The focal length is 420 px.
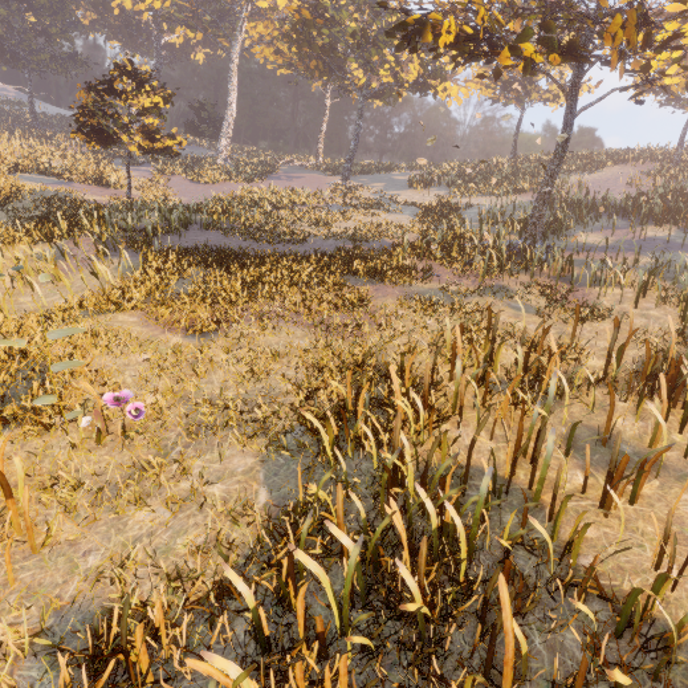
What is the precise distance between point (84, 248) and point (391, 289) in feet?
38.5

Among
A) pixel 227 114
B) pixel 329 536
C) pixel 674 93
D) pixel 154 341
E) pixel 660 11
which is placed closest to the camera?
pixel 329 536

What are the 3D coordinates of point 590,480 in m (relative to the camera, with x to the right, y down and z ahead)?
(3.36, 1.84, 5.64)

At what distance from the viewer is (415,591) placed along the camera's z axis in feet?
12.1

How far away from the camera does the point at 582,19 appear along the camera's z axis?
887 centimetres

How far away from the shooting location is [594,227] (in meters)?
19.2

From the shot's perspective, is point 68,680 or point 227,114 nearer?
point 68,680

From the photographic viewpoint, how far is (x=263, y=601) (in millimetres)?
4317

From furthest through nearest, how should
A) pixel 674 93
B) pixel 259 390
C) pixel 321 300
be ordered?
1. pixel 674 93
2. pixel 321 300
3. pixel 259 390

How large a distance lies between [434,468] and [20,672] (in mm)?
4543

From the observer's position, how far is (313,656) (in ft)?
12.2

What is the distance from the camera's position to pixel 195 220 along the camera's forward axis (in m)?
20.1

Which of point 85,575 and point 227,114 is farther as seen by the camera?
point 227,114

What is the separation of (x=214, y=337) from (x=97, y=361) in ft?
8.25

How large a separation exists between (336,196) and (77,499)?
86.8ft

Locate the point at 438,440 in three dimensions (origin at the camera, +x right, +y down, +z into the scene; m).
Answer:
(1.09, 1.10, 4.87)

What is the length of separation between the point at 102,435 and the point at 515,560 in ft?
20.2

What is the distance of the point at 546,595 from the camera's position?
4.26 metres

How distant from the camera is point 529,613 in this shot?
4.11 metres

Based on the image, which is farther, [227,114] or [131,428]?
[227,114]

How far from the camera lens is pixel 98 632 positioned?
416 centimetres

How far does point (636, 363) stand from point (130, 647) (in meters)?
9.46

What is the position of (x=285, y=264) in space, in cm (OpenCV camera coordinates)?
(-189, -265, 1402)
